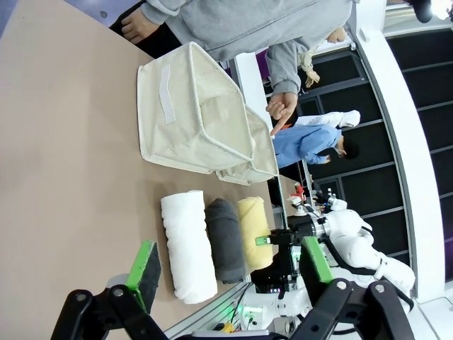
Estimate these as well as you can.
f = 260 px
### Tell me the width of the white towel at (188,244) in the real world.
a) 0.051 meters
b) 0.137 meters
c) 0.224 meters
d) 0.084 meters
d)

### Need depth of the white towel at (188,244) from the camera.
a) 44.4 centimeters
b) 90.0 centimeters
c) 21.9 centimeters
a)

